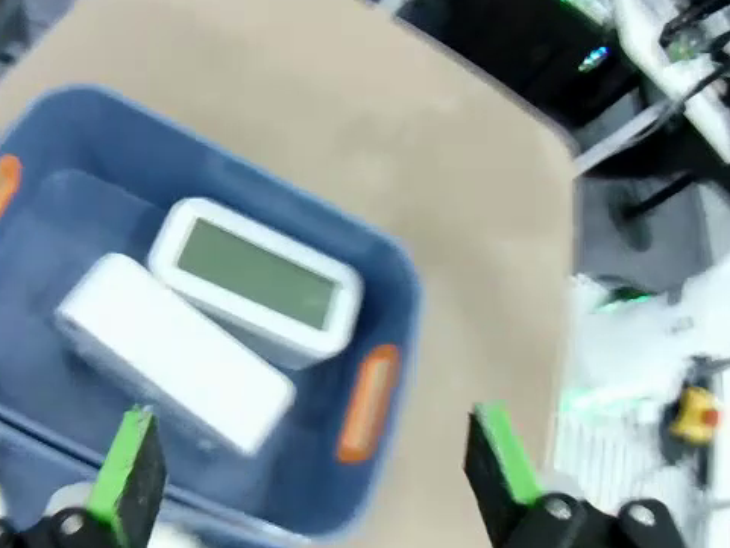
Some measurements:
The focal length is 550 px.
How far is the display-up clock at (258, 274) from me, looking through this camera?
about 344 mm
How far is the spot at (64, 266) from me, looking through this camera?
about 329 mm
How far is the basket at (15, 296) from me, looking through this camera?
about 303 mm
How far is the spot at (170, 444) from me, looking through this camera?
about 322 mm
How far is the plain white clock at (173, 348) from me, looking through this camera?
about 273 mm
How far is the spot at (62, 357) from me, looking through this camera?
about 307 mm
